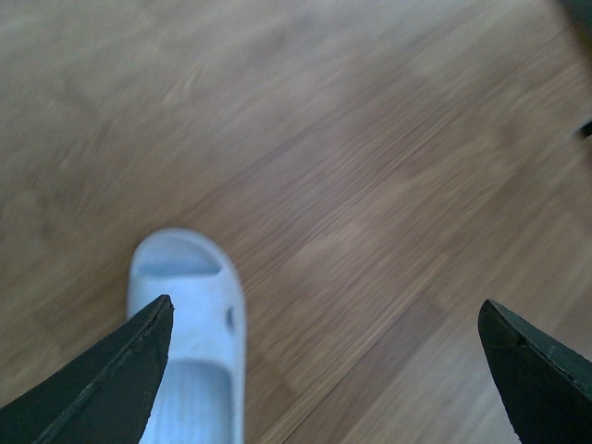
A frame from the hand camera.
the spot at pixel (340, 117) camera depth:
44.0 cm.
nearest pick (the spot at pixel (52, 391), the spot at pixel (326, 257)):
The spot at pixel (52, 391).
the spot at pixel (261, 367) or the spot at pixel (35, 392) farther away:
The spot at pixel (261, 367).
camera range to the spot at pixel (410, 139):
45.5 cm.
